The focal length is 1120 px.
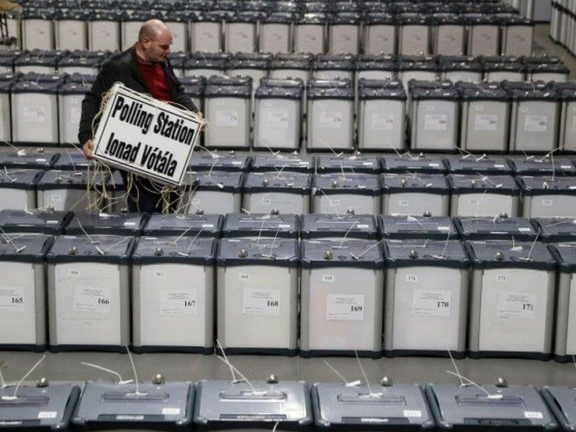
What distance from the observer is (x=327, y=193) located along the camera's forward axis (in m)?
9.80

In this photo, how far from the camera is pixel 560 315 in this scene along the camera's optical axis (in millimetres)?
7716

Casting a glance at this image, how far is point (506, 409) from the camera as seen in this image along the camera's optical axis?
547 centimetres

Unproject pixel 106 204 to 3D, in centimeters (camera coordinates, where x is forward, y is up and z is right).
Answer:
(987, 10, -160)

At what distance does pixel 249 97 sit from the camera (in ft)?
49.0

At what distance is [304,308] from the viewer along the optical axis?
7.67 meters

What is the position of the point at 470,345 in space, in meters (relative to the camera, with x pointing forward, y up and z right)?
(7.82, -0.90, 1.28)

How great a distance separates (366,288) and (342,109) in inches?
298

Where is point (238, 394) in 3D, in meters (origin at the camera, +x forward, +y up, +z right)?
(5.53, -0.88, -0.24)

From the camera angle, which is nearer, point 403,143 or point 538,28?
point 403,143

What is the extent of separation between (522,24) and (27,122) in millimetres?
10449

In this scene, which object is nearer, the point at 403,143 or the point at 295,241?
the point at 295,241

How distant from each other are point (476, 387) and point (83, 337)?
10.3ft

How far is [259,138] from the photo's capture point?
49.5 feet

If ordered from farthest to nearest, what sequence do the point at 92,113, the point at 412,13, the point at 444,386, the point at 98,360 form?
the point at 412,13 → the point at 92,113 → the point at 98,360 → the point at 444,386

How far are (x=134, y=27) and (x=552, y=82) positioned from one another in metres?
8.76

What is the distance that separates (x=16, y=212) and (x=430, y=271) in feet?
10.7

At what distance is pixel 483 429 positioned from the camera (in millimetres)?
5340

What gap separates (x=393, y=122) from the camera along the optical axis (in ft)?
49.2

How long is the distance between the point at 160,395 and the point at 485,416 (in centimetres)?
158

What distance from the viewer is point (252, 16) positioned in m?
21.5

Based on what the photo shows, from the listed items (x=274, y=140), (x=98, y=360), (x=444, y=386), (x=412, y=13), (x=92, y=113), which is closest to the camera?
(x=444, y=386)

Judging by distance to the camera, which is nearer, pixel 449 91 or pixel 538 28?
pixel 449 91
